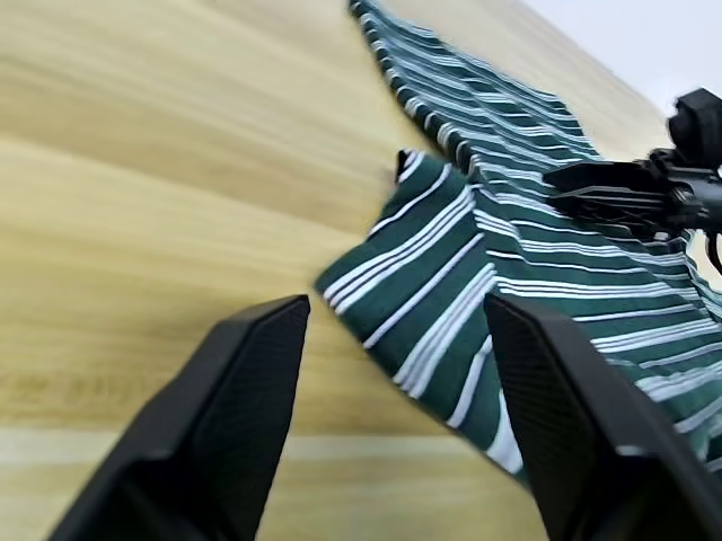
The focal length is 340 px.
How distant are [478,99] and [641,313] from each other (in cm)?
21.5

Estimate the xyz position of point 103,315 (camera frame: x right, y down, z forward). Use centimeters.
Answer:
(-7.7, 0.7, 9.9)

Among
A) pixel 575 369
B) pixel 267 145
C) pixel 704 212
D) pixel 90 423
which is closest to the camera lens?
pixel 575 369

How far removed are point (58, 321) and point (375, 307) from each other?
100mm

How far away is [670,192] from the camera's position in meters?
0.251

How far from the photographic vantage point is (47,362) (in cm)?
8.8

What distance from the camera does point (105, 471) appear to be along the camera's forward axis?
0.046 metres

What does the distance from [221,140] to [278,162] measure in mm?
25

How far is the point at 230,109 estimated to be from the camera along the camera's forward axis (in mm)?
166

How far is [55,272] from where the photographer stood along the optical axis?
0.321ft

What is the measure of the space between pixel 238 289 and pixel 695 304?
381mm

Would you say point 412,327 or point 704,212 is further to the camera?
point 704,212

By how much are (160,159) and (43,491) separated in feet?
0.370

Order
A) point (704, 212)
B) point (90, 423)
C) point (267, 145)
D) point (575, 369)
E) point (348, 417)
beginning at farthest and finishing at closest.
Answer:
point (704, 212), point (267, 145), point (348, 417), point (90, 423), point (575, 369)

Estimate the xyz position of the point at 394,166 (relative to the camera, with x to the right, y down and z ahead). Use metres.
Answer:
(0.015, -0.073, 0.203)

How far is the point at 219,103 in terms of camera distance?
165 mm

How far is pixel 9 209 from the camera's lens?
0.324ft

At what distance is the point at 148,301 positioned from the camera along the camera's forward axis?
107 millimetres

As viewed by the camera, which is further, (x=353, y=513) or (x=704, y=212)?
(x=704, y=212)

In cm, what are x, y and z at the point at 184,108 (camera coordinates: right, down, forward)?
(-8.2, -8.1, 15.3)

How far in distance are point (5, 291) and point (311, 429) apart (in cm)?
9.4

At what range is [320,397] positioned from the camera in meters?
0.120

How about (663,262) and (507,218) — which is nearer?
(507,218)
